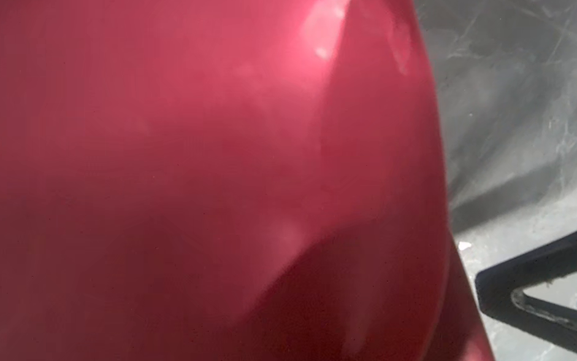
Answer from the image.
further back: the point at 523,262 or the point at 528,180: The point at 528,180.
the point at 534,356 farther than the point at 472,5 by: 3 cm.
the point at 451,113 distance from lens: 16 cm.
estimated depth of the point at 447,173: 17 cm.
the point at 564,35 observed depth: 16 cm.
